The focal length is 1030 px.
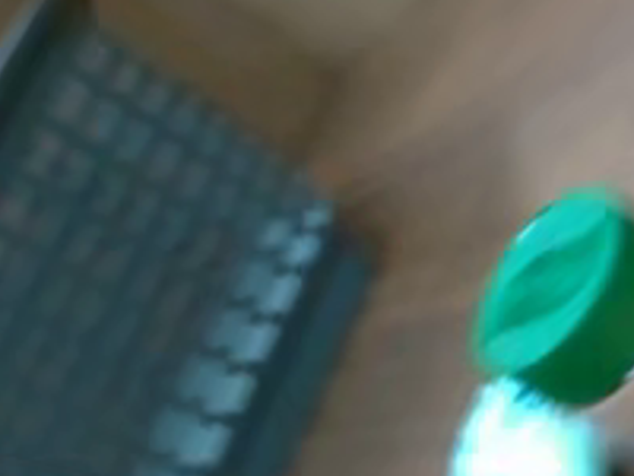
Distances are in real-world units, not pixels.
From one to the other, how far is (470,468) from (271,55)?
2.587ft

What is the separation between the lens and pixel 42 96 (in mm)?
613

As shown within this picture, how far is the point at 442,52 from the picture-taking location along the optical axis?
835 millimetres

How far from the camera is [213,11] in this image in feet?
3.664

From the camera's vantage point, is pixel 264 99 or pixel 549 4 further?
pixel 264 99

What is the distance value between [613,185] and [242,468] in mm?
305

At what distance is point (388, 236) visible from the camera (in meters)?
0.713

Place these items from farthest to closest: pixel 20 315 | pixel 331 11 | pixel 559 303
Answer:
pixel 331 11 > pixel 20 315 > pixel 559 303

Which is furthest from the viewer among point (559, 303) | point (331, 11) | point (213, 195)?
point (331, 11)

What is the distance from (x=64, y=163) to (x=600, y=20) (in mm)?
326

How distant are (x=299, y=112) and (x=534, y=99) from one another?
0.538 metres

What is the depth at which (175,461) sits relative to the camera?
0.637m

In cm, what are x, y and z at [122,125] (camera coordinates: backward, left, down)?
(-63.8, 12.2, -7.1)

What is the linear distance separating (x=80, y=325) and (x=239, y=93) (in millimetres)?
545

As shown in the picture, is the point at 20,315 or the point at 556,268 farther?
the point at 20,315

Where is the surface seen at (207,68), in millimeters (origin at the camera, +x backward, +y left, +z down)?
(-1110, 119, -185)

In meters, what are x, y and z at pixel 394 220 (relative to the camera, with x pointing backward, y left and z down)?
(-0.723, -0.054, -0.013)

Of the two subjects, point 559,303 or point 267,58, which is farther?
point 267,58

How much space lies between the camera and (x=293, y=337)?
0.680 metres

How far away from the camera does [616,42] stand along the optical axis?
56.0 centimetres

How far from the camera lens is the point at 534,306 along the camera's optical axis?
312 mm

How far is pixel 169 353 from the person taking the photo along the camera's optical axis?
0.640 meters

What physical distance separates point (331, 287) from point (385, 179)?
0.129 meters
